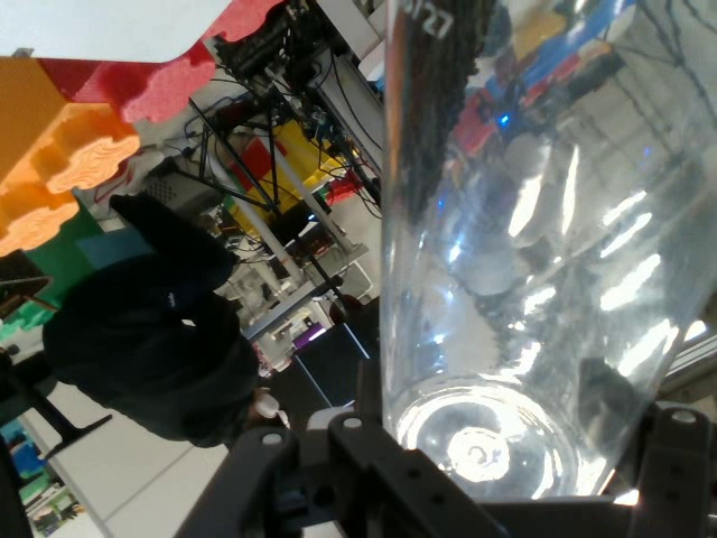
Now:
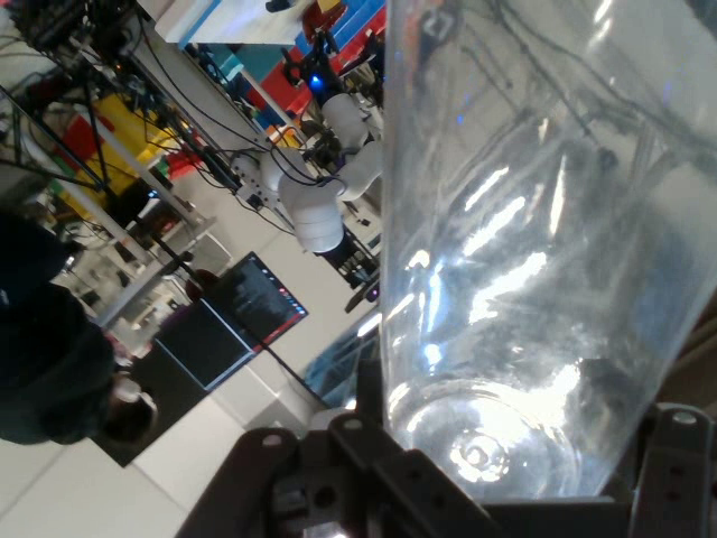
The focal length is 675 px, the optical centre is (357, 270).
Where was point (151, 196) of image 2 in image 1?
[310, 219]
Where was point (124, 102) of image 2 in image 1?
[303, 130]
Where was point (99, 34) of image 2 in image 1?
[291, 66]
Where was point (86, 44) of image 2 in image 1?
[279, 75]
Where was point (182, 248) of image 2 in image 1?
[334, 272]
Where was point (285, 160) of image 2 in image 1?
hidden
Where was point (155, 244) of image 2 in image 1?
[310, 266]
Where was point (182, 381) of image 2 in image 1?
[315, 401]
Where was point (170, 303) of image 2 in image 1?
[306, 320]
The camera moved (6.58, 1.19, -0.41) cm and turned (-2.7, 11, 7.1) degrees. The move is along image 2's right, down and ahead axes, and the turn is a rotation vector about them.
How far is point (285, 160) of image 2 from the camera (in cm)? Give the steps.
In image 1: hidden, so can't triangulate
Estimated depth ≈ 150.7 cm
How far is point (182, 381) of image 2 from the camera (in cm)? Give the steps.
In image 1: (315, 401)
Lens distortion: small
With the camera's turn undone = (315, 401) rotated by (2.7, -11, -7.1) degrees = (198, 384)
Parallax in x = 198 - 182 = 16 px
Pixels from centre = 198 - 357 = -159 px
Depth = (focal length · move right - pixels from centre · move ahead) / parallax = (675 · 6.58 - (-159) · (-0.41)) / 16 = (4441.5 - 65.19) / 16 = 4376.31 / 16 = 273.5 cm
